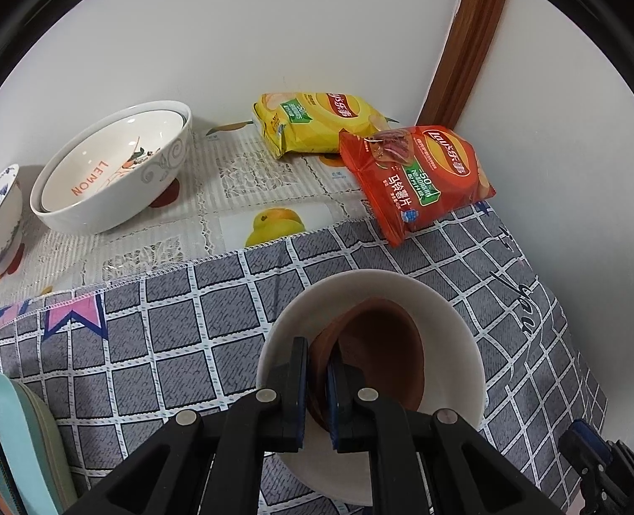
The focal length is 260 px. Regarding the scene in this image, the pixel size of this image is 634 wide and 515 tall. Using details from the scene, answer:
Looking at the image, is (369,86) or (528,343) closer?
(528,343)

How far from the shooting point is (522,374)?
6.64 inches

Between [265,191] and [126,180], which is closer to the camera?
[126,180]

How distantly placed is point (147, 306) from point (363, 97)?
0.44 metres

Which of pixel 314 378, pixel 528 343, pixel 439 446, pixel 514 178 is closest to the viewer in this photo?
pixel 439 446

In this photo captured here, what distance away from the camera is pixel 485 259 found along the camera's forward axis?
24.1 cm

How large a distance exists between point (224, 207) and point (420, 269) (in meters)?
0.19

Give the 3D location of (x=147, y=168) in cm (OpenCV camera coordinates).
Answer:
(-12.9, -7.2, 15.9)

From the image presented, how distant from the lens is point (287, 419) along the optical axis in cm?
6.4

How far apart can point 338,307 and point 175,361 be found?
0.12 m

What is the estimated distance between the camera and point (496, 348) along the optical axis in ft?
0.56

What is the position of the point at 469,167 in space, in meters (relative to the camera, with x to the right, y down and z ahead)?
(0.174, -0.107, 0.247)

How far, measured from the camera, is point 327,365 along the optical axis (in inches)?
3.83

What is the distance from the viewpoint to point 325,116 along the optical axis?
27.3 cm

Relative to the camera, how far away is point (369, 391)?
0.08 metres

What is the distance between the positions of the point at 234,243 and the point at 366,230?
0.12m

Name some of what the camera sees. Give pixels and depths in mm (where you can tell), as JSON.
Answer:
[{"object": "white bowl", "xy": [457, 324], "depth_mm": 132}, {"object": "grey checked cloth", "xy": [172, 332], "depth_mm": 153}, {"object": "blue-patterned bowl", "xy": [0, 215]}]

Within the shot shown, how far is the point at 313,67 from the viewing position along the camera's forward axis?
0.31m
